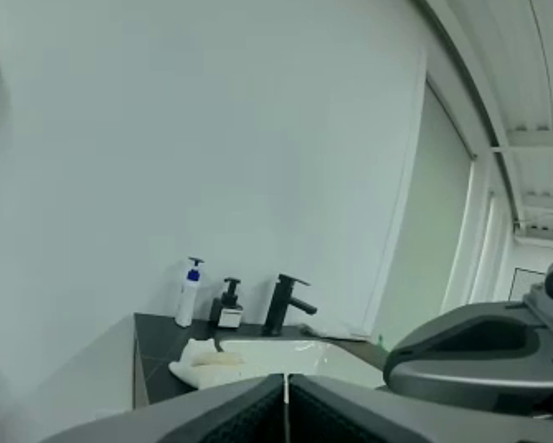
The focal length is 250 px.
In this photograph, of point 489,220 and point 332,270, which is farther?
point 489,220

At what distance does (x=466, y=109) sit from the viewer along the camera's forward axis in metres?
1.797

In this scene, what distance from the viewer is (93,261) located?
1.630ft

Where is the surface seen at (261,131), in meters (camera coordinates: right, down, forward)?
(-0.044, -0.265, 0.722)

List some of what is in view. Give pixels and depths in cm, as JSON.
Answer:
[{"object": "white sink", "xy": [296, 362], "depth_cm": 66.7}, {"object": "dark dispenser", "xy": [230, 303], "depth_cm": 63.6}, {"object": "white pump bottle", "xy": [190, 293], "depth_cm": 56.0}, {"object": "black tap", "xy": [286, 303], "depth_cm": 70.4}]

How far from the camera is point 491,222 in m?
2.612

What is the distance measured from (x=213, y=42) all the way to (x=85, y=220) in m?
0.574

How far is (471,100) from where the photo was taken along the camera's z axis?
1761 mm

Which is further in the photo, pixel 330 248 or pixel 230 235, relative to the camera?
pixel 330 248

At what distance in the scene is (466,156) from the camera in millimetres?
2148

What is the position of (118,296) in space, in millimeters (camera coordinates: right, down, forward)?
(-386, 173, 526)

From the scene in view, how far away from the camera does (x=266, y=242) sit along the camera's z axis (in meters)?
0.749

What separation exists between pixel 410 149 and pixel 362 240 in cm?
58.4

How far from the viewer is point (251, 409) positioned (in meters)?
0.071

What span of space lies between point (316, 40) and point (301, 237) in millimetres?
716

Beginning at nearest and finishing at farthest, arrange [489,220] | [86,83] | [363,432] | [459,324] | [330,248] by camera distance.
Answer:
[363,432]
[459,324]
[86,83]
[330,248]
[489,220]

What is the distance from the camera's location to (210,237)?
65.3 cm

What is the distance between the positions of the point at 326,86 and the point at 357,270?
71.8 centimetres
